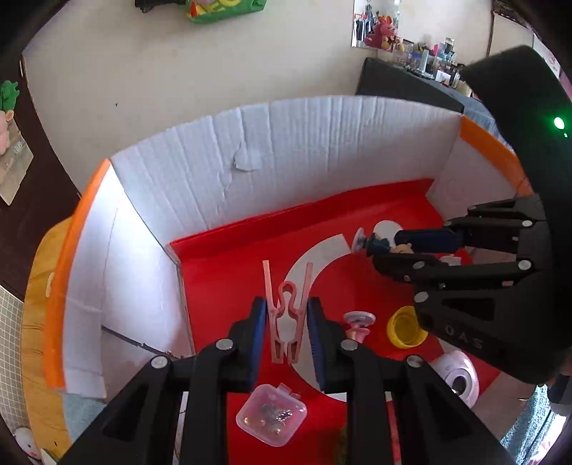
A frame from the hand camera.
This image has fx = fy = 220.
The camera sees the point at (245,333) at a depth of 89 mm.
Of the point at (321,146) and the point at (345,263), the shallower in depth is the point at (321,146).
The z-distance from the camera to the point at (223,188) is 134 mm.
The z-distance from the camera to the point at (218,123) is 101 mm.
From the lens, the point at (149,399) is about 45 mm away.
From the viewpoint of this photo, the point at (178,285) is 154 mm away.
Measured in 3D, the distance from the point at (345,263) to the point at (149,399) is 152 mm.
